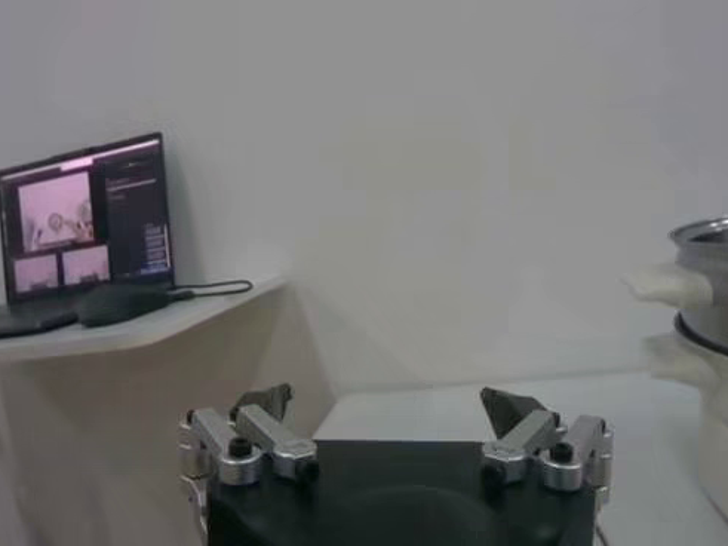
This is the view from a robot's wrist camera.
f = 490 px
The surface at [669, 508] has a depth from the camera of 0.395 m.
Of the surface at [662, 341] and the surface at [624, 402], the one farther from the camera is the surface at [624, 402].
Along the camera's viewing axis, the surface at [18, 303] is 0.862 m out.
Looking through the camera, the surface at [451, 404] is about 0.659 m away.
